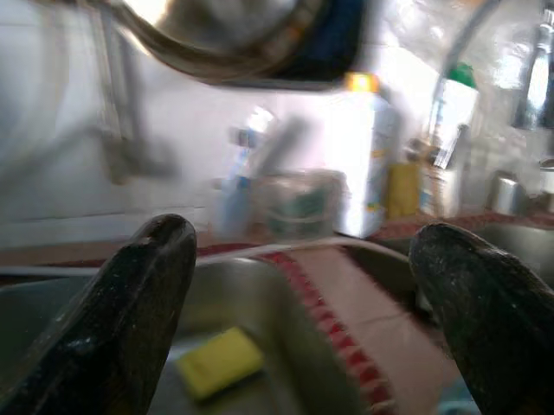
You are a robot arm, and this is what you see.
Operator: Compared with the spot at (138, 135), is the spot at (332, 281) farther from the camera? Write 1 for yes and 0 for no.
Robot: 0
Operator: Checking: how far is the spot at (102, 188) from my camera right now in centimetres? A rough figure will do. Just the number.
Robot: 47
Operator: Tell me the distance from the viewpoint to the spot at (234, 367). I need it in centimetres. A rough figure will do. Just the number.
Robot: 44
